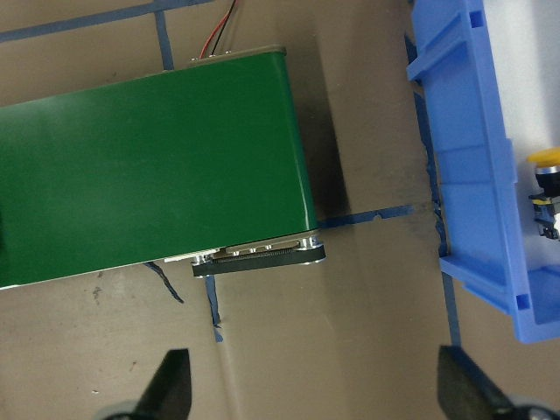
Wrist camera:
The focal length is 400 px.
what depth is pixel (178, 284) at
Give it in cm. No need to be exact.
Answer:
42
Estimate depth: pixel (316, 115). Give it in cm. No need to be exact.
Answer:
40
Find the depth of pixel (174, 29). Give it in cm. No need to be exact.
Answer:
40
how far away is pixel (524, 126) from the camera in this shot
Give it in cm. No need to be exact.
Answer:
37
